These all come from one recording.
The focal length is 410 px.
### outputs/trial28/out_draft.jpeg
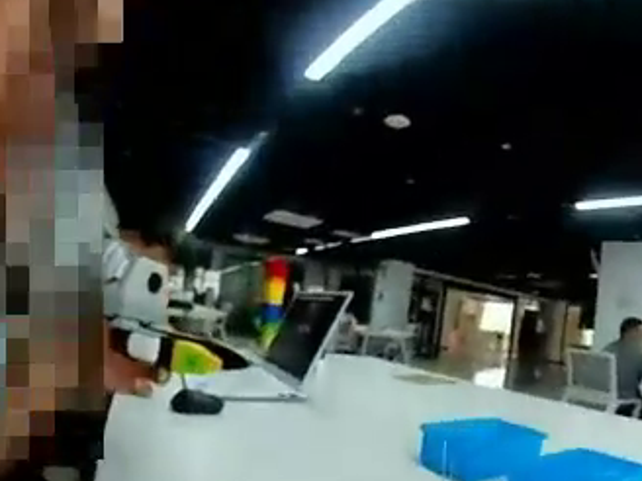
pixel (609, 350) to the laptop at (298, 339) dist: 2.5 m.
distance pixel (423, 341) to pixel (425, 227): 1.4 m.
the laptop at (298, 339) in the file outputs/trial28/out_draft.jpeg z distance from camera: 1.0 m.
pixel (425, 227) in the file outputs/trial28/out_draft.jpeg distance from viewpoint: 5.0 m.
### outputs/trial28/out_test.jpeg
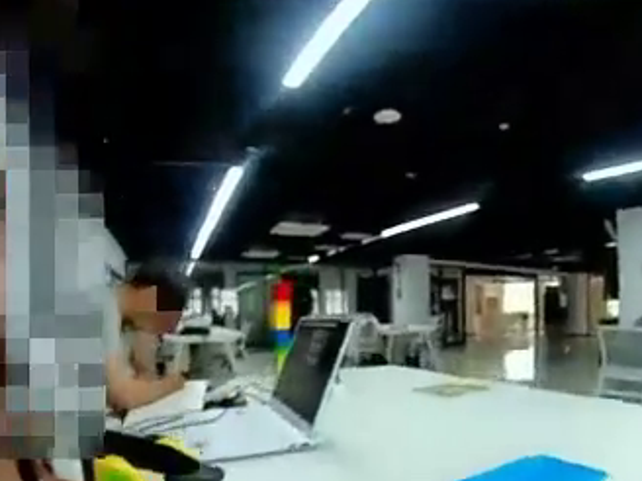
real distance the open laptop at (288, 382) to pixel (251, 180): 4.0 m.
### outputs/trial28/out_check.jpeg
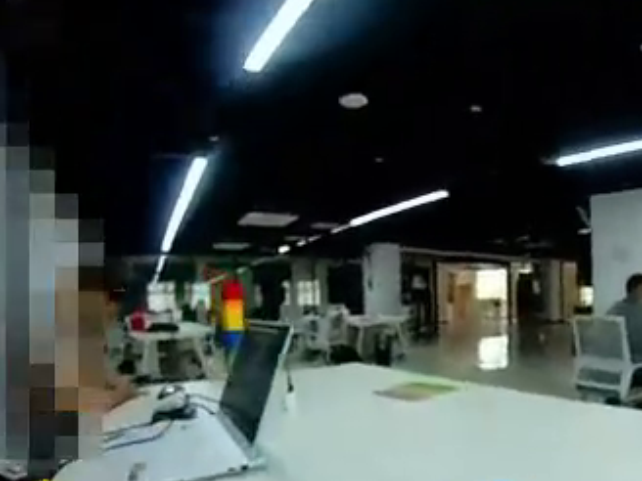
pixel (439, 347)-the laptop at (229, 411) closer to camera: The laptop at (229, 411).
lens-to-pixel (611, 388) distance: 2.1 m.
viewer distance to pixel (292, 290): 5.4 m.
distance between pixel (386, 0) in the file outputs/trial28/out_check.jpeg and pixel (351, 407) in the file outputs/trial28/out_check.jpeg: 2.1 m.
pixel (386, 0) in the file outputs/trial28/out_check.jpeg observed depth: 2.0 m.
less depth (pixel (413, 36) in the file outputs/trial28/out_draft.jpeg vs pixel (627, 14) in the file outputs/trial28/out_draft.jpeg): Pixel (627, 14) in the file outputs/trial28/out_draft.jpeg.
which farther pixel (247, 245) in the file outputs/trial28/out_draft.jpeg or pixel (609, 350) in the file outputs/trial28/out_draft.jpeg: Pixel (247, 245) in the file outputs/trial28/out_draft.jpeg.
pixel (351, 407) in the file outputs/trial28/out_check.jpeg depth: 1.0 m.
